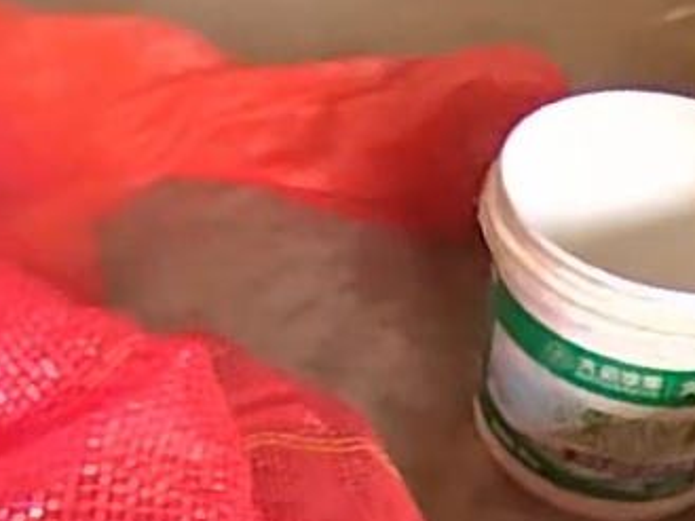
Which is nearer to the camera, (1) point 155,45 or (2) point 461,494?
(2) point 461,494

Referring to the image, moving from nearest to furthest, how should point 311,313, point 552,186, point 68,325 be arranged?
point 68,325 < point 552,186 < point 311,313

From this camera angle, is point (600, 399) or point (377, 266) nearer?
point (600, 399)

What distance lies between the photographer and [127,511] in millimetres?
392

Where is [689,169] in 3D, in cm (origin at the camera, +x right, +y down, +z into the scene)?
(27.6, -7.3, 97.5)

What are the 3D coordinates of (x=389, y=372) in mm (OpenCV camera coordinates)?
(39, 102, 1109)

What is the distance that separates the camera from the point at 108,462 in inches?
15.65

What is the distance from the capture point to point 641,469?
3.060 ft

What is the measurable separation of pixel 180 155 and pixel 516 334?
50.3cm

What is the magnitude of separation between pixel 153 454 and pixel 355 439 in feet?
0.72

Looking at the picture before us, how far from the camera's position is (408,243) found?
1.25m

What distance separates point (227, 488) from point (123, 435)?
42mm

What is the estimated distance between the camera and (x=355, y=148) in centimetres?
128.9

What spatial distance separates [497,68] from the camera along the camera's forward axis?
1.17 m

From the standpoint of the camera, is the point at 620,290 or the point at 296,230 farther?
the point at 296,230

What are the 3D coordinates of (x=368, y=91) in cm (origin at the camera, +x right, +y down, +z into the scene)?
(2.2, -17.6, 127.5)

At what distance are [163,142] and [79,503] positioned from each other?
2.986 ft

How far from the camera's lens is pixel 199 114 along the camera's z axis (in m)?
1.25

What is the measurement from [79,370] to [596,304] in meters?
0.48

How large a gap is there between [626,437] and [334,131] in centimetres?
52.5

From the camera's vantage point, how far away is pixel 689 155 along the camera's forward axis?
3.195 ft

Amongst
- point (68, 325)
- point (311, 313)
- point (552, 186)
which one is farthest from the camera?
point (311, 313)

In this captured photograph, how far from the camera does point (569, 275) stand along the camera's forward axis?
842 millimetres
